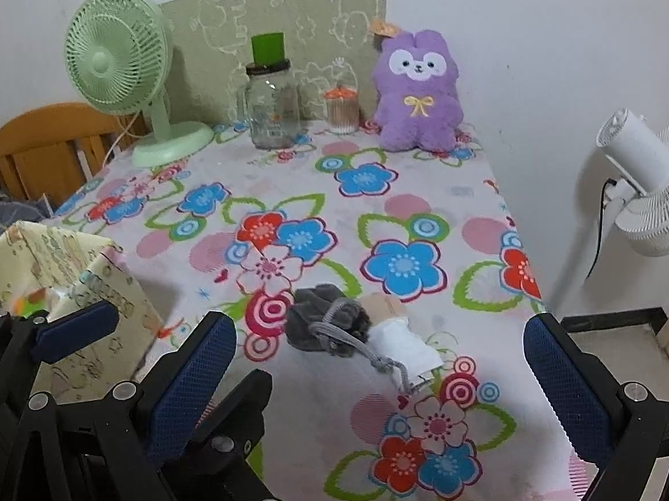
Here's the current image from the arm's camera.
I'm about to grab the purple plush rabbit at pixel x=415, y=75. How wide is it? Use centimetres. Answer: It measures about 12.2 centimetres.
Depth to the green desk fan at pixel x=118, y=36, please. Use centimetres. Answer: About 35.8 centimetres from the camera.
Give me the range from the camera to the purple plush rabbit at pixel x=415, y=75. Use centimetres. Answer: About 50.7 centimetres from the camera.
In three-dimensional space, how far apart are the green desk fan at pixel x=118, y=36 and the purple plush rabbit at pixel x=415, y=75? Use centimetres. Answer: ~45.8 centimetres
